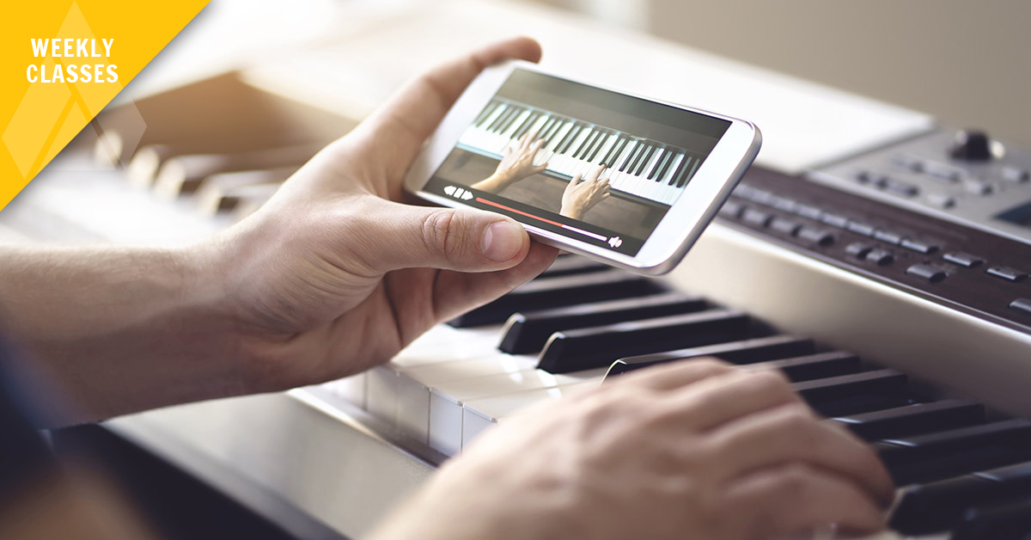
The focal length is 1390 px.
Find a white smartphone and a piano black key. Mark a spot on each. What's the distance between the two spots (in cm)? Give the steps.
White smartphone: pixel (584, 163), depth ≈ 50.7 cm
Piano black key: pixel (561, 294), depth ≈ 58.5 cm
Offset across the image ≈ 4.9 cm
Depth offset = 58.5 - 50.7 = 7.8 cm
Distance = √(offset across the image² + depth offset²) = √(4.9² + 7.8²) = 9.2 cm
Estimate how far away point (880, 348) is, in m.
0.53
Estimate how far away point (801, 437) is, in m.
0.41
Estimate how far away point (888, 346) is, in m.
0.53
